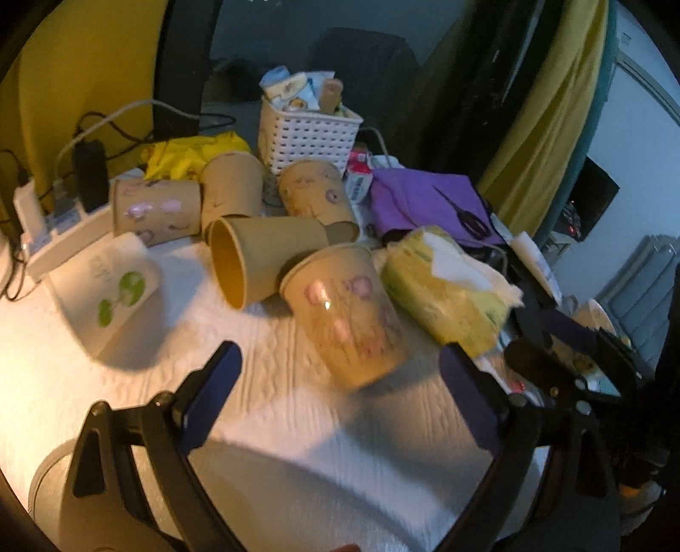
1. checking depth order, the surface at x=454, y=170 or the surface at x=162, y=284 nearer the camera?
the surface at x=162, y=284
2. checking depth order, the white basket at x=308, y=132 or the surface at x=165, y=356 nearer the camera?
the surface at x=165, y=356
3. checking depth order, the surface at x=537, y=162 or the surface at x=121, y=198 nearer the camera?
the surface at x=121, y=198
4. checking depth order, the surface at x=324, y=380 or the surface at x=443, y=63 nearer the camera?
the surface at x=324, y=380
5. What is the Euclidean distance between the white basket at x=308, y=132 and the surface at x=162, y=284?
roughly 8.1 inches
